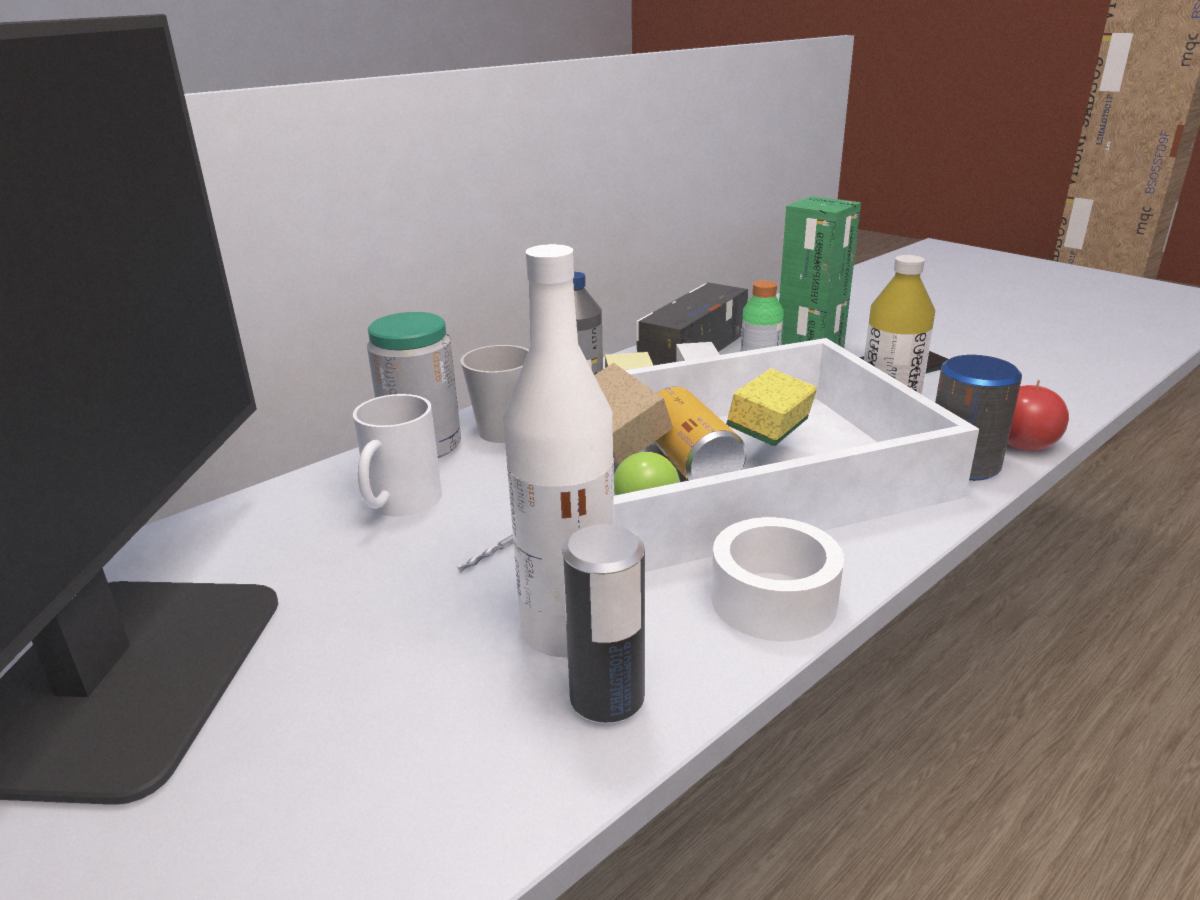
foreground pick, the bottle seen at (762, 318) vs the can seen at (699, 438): The can
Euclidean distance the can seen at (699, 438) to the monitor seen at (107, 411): 49.6 centimeters
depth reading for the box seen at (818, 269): 109.0 centimeters
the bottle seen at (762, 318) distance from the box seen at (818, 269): 9.3 centimeters
